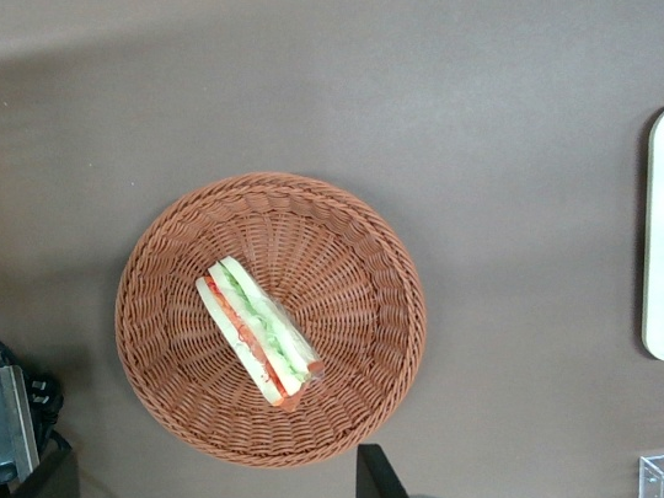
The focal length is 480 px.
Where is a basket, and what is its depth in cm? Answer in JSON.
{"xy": [373, 267], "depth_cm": 47.3}
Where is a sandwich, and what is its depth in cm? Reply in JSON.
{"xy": [257, 330], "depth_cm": 41.7}
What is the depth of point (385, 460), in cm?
13.4
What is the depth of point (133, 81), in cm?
45.0
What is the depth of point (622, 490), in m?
0.556
